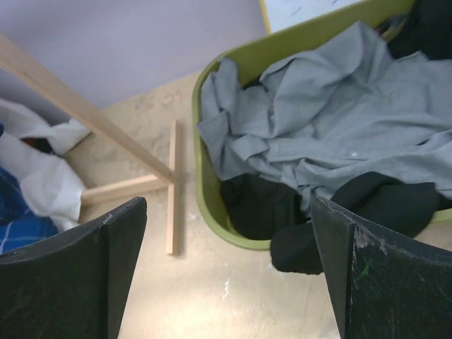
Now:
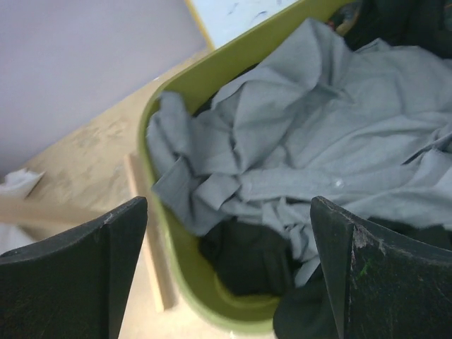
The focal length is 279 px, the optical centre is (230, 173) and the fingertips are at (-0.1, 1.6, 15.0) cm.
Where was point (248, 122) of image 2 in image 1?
[288, 94]
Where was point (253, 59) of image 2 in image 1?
[304, 47]
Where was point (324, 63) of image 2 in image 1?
[365, 61]
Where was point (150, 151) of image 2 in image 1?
[201, 100]
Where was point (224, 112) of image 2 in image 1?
[269, 88]
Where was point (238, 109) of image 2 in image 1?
[281, 83]
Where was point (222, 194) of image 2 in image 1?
[252, 150]
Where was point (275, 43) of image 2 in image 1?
[326, 38]
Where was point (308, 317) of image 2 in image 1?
[299, 239]
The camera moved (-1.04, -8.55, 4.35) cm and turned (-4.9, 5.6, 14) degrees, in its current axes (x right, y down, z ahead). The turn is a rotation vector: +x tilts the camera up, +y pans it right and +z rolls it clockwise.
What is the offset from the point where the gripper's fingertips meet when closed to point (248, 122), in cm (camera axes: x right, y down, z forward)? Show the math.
Match in image 1: (288, 94)
Lens distortion: small
With the camera's turn undone = (288, 94) rotated by (4.9, -5.6, -14) degrees = (238, 60)
Shift in y = 60 - 122 = -62 px
Pixels from centre = 60 - 173 = -113 px
Depth = (focal length * move down - pixels from centre * move ahead) / shift = (279 * (-8.55) - (-113) * 4.35) / (-62) = (-2385.45 - (-491.55)) / (-62) = -1893.9 / (-62) = 30.5 cm
Right of the camera = (x - centre x) * depth / focal length = (248 - 230) * 30.5 / 279 = 2.0 cm
Down from the camera = (y - centre y) * depth / focal length = (122 - 173) * 30.5 / 279 = -5.6 cm
From the fingertips = (right, down, depth) - fingertips = (2.0, -5.6, 30.5) - (-0.1, 1.6, 15.0) = (2.1, -7.2, 15.5) cm
Would closing now pinch that exact spot? no
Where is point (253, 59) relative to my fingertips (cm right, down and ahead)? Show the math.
Match in image 1: (304, 47)
Lens distortion: small
With the camera's turn undone = (304, 47) rotated by (4.9, -5.6, -14) degrees = (242, 8)
Shift in y = 8 - 59 = -51 px
Pixels from centre = 8 - 173 = -165 px
Depth = (focal length * move down - pixels from centre * move ahead) / shift = (279 * (-8.55) - (-165) * 4.35) / (-51) = (-2385.45 - (-717.75)) / (-51) = -1667.7 / (-51) = 32.7 cm
Right of the camera = (x - centre x) * depth / focal length = (253 - 230) * 32.7 / 279 = 2.7 cm
Down from the camera = (y - centre y) * depth / focal length = (59 - 173) * 32.7 / 279 = -13.4 cm
From the fingertips = (right, down, depth) - fingertips = (2.7, -13.4, 32.7) - (-0.1, 1.6, 15.0) = (2.8, -15.0, 17.7) cm
Would closing now pinch that exact spot? no
